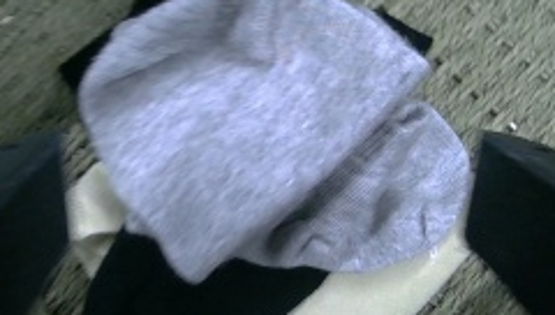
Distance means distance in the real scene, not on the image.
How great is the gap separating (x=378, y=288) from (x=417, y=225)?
0.099ft

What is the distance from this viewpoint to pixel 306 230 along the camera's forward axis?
0.570ft

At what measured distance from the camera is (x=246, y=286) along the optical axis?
170 mm

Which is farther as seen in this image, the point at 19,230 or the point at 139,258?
the point at 139,258

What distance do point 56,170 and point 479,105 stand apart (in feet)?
0.577

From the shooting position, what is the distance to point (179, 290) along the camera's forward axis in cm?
16.1

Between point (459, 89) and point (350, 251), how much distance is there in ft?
0.283

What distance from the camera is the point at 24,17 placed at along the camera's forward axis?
0.654ft

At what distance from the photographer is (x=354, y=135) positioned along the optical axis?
151 mm

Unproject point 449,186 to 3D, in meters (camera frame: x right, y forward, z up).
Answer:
(0.060, 0.183, -0.010)

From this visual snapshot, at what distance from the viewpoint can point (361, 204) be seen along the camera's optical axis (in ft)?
0.597

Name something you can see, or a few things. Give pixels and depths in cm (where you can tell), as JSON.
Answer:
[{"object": "black sock", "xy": [197, 302], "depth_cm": 16.4}, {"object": "grey sock", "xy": [267, 112]}]

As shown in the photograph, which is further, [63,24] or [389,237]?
[63,24]

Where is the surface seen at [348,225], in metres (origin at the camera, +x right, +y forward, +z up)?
(0.024, 0.178, -0.024)

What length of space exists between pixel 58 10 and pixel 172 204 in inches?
4.55

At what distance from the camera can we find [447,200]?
181mm

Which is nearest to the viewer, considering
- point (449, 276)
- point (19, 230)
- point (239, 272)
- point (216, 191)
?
point (19, 230)

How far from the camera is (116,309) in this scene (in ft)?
0.511
